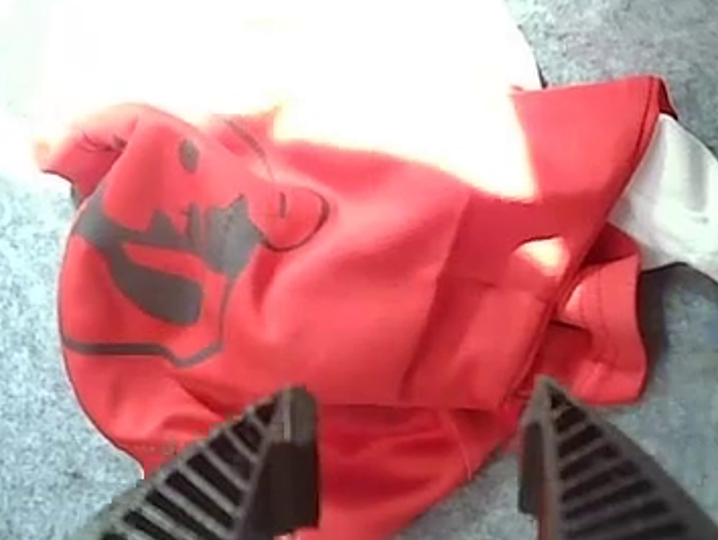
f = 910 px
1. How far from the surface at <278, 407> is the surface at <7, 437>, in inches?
My estimate is 11.6 in.
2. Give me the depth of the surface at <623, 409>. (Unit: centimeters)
Maybe 28.4 cm.
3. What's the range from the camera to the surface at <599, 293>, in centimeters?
It's 26.9 cm away.
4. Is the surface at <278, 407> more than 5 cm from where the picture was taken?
Yep.
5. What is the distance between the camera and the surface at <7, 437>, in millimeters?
It's about 386 mm away.
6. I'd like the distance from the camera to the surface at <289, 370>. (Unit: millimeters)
Roughly 260 mm from the viewpoint.
